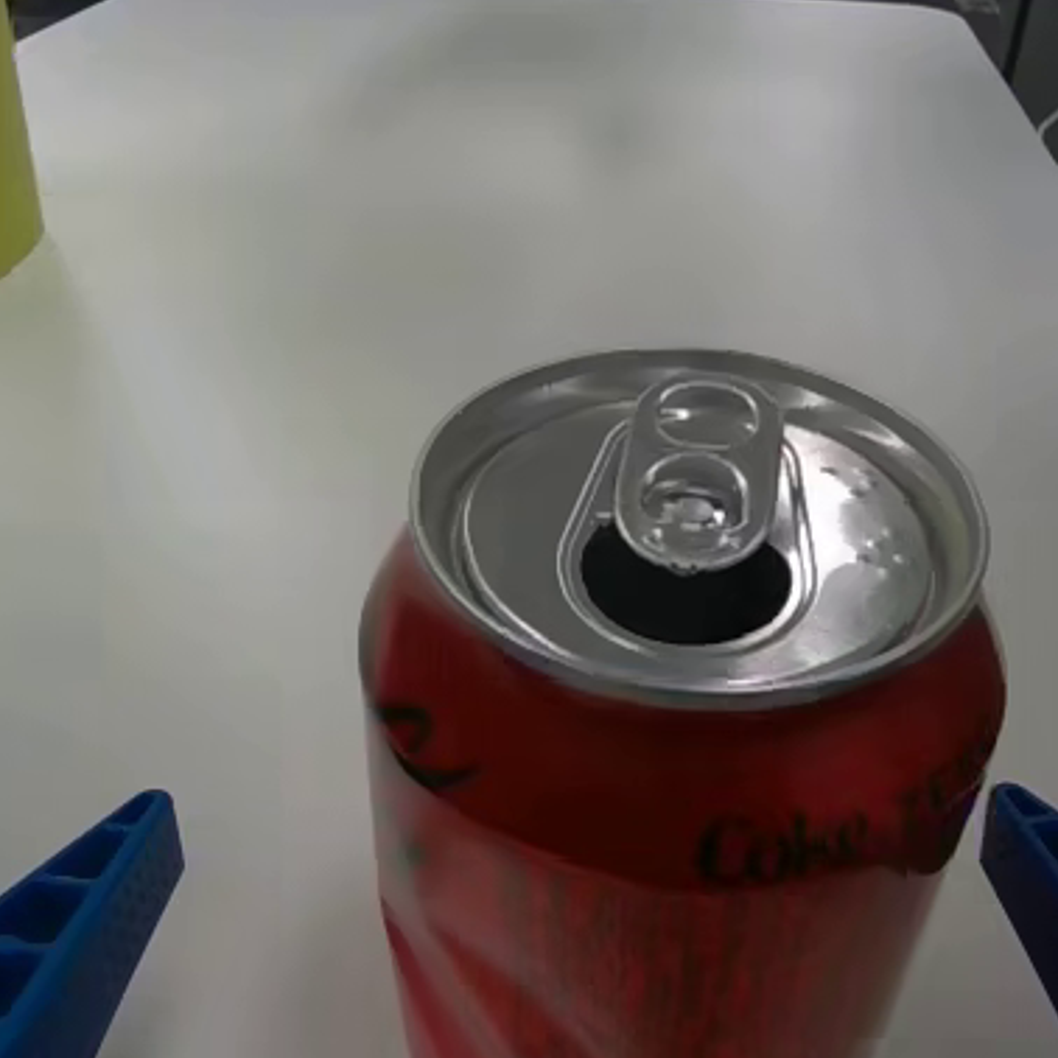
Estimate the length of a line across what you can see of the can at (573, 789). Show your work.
Actual size ≈ 6.1 cm
Endpoints: (371, 711), (922, 924)
Size in the image = √((922 - 371)² + (924 - 711)²) = 591 px
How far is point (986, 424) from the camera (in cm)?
35.1
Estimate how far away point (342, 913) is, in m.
0.206
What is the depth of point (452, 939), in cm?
11.5
